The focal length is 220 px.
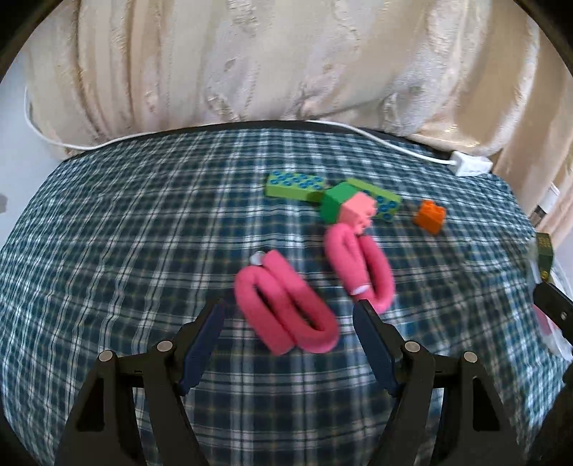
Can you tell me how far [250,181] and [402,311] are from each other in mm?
217

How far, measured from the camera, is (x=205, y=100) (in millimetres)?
346

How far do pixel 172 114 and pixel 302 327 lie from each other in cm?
46.3

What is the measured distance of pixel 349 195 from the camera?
201 millimetres

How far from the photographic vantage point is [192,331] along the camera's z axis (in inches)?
3.13

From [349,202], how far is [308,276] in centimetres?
7.7

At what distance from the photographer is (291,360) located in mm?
131

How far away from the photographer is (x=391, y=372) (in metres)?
0.060

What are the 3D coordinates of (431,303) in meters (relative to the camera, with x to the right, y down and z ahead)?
(0.131, 0.056, 0.160)

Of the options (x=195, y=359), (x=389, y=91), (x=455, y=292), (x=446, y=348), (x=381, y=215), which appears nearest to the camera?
(x=195, y=359)

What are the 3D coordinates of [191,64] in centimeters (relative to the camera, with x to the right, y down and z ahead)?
(-17.1, -31.8, 27.2)

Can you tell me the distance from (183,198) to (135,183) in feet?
0.344

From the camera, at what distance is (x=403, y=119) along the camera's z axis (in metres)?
0.331

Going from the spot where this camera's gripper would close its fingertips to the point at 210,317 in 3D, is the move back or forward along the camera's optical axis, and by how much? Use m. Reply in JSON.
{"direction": "back", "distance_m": 0.039}

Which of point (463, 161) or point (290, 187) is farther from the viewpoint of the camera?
point (463, 161)

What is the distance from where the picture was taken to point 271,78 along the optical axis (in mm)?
321

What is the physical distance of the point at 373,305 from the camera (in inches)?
5.71

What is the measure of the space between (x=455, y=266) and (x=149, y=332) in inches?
11.84

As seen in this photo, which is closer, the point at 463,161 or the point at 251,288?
the point at 251,288

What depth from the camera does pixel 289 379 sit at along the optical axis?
12.3 cm

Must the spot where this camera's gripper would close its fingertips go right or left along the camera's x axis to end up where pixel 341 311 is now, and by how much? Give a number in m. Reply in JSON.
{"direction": "right", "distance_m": 0.043}

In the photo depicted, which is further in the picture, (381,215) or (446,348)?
(381,215)

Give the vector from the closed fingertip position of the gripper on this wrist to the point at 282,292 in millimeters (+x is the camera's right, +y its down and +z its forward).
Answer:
(-2, 2, 22)

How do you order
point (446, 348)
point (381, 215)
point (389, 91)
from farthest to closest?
1. point (389, 91)
2. point (381, 215)
3. point (446, 348)

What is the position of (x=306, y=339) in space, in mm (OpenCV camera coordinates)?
(13, 63, 129)

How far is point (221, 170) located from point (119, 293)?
19.8 centimetres

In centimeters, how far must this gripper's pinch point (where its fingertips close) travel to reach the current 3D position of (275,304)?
2.0
